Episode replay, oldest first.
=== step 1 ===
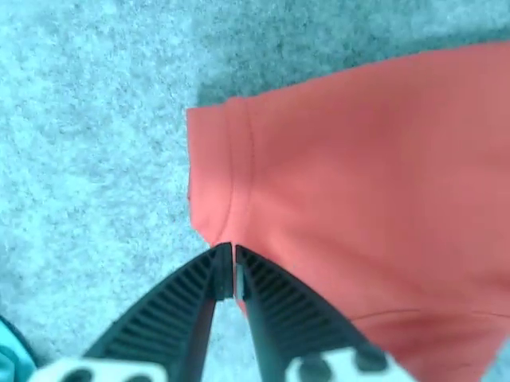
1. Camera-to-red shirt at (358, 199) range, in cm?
16.9
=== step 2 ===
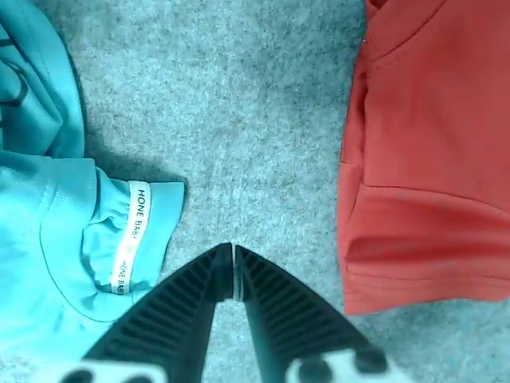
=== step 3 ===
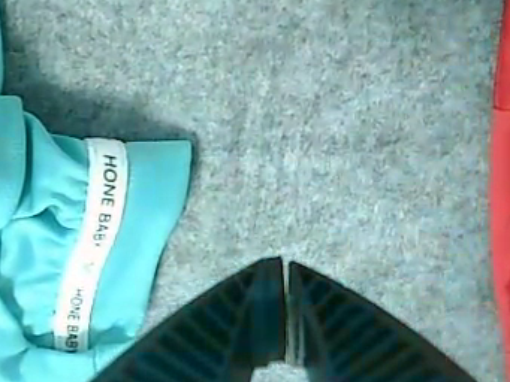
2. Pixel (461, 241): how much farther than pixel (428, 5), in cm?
3.0
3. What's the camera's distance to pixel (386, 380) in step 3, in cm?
9.7
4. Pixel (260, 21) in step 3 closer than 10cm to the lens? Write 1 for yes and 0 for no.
0
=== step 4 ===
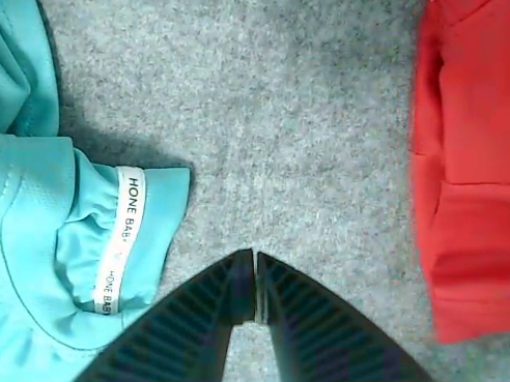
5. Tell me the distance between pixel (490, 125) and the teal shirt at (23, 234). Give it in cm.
18.4
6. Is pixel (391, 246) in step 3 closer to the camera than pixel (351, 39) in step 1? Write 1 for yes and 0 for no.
0
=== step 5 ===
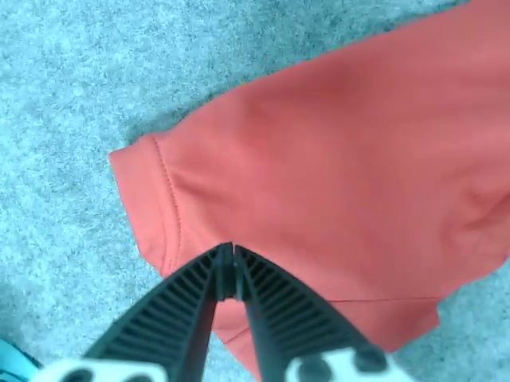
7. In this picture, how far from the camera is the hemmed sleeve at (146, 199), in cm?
19.6
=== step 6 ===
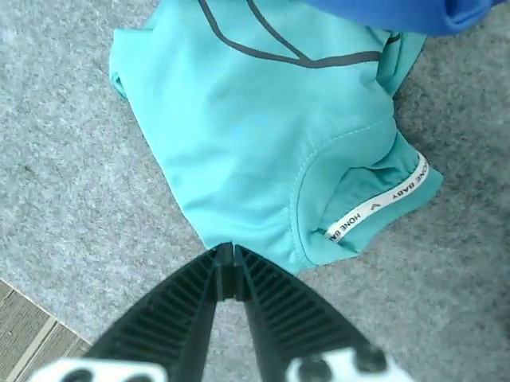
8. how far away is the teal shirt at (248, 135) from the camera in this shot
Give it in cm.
17.8
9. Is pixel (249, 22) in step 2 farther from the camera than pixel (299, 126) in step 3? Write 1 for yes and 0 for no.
0
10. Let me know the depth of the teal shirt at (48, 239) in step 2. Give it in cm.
18.0
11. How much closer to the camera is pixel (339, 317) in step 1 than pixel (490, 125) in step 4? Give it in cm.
8.8
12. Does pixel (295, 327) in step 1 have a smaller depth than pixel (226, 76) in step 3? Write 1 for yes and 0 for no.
1
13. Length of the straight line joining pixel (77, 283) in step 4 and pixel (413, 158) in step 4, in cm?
15.0
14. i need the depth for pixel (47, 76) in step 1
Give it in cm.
17.0
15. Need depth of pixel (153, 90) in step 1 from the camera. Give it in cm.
17.1
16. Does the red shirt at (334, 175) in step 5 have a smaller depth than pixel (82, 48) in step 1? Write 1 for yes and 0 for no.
0
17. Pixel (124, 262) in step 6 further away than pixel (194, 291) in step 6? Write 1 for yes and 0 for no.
1
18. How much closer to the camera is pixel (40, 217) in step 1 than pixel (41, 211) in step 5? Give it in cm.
3.6
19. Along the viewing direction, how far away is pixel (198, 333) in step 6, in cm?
9.5
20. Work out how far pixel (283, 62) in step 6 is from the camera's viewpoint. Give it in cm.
16.6
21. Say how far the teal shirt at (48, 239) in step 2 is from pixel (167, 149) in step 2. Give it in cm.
7.4
